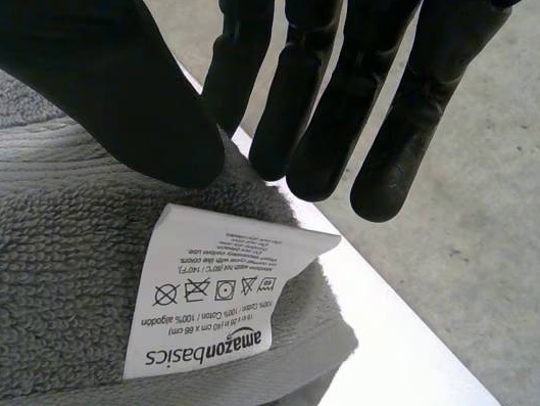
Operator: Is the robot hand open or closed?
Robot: It is open.
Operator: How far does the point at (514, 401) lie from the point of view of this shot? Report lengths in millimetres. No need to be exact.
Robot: ~586 mm
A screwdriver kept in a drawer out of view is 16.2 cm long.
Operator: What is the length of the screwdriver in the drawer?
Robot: 16.2 cm
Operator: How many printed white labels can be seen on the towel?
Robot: There is one printed white label on the towel.
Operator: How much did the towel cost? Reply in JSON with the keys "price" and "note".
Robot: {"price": null, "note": "The price can't be told from the photo."}
